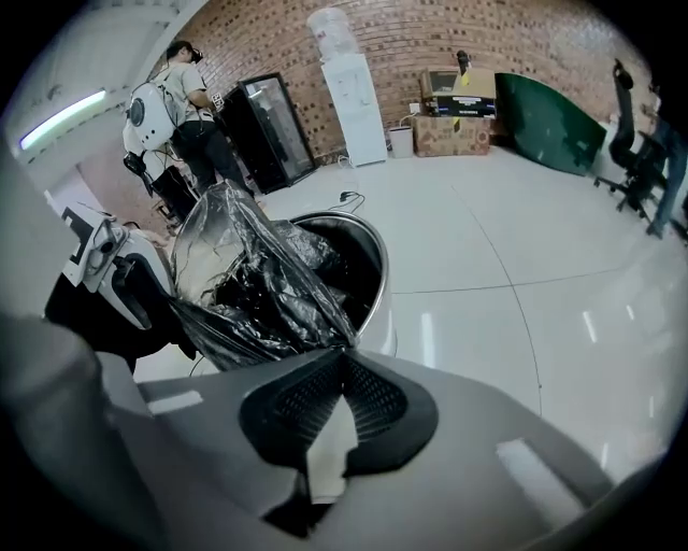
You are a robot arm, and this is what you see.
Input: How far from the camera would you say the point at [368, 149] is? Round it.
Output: 1.14 m
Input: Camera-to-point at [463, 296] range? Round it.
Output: 0.38 m
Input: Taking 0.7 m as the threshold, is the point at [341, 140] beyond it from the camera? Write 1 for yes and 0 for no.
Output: 1
